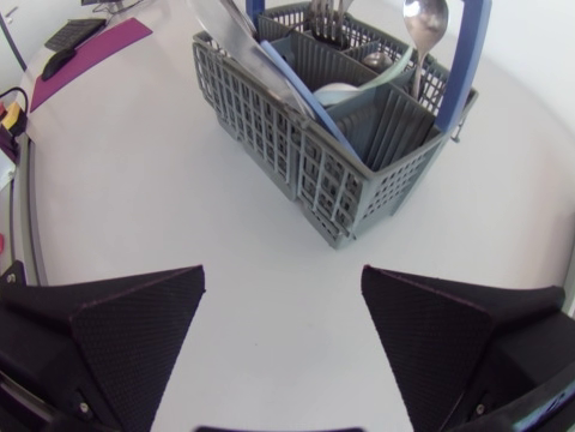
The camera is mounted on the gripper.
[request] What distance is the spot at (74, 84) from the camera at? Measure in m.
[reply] 0.40 m, roughly.
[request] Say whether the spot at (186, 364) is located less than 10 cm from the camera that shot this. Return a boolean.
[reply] False
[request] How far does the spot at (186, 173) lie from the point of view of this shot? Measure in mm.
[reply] Around 275 mm.
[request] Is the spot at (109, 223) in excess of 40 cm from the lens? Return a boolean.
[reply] False
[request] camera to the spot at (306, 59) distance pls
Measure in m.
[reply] That's 0.21 m.
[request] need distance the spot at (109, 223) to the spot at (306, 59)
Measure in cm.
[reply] Looks like 26 cm.
